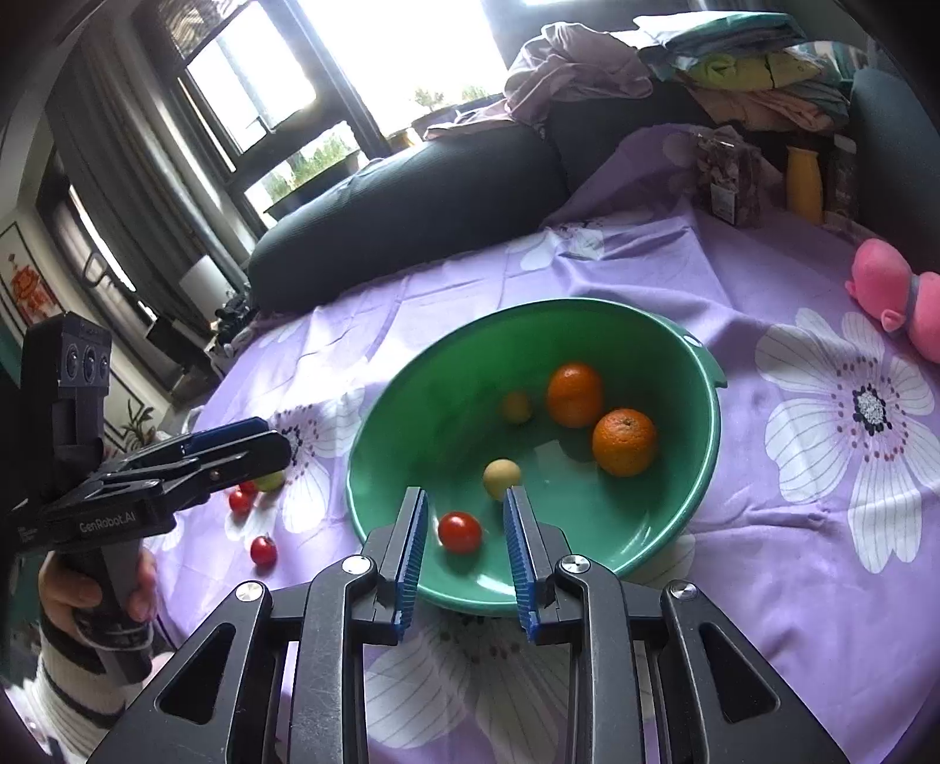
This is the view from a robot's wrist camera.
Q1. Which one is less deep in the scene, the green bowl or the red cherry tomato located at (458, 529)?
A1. the red cherry tomato

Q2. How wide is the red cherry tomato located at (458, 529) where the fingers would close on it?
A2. 2.7 cm

